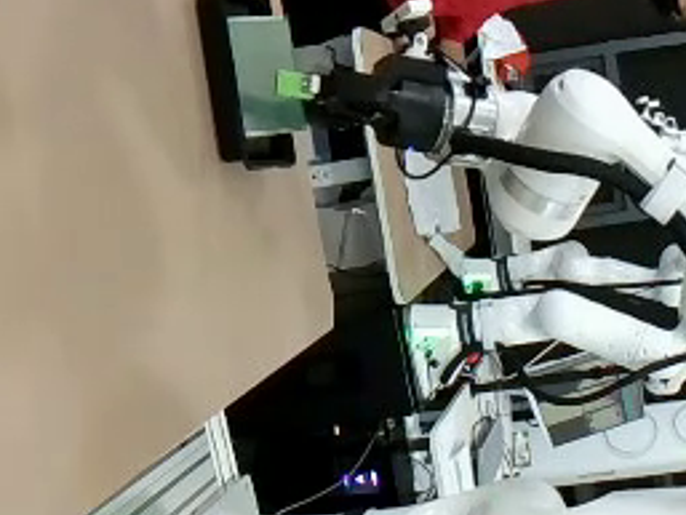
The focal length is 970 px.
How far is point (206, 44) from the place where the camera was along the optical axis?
2.961 feet

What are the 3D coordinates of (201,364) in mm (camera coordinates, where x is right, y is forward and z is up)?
(-120, 802, -87)

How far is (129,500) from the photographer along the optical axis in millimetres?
908

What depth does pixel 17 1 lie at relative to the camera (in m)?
0.60

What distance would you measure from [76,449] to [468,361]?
1687 mm

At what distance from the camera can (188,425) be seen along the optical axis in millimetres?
759

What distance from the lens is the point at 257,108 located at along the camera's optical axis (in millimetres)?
963

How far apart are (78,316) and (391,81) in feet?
1.43

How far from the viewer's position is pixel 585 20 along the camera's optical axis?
456.5 cm

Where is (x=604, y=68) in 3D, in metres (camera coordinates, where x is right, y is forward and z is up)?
(1.258, 4.578, 0.948)

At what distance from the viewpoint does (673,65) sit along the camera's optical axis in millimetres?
4492

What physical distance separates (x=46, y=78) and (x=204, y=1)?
0.30 metres

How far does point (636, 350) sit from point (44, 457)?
1.66 meters

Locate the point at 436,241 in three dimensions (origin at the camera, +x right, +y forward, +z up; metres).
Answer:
(0.228, 2.380, 0.040)

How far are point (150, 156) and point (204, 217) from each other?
96mm

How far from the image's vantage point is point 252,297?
36.79 inches

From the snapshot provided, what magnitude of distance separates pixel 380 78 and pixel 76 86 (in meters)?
0.36

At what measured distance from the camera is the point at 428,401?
2157 millimetres
